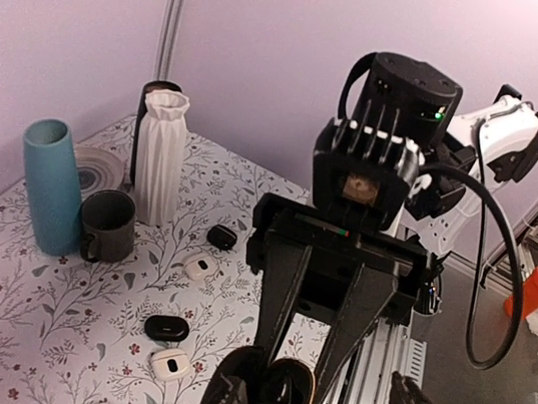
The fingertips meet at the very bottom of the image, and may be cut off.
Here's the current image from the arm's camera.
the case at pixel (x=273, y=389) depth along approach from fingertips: 18 millimeters
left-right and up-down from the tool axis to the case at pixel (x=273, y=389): left by 18 millimeters; down by 24 millimeters
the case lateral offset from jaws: left by 18 millimeters
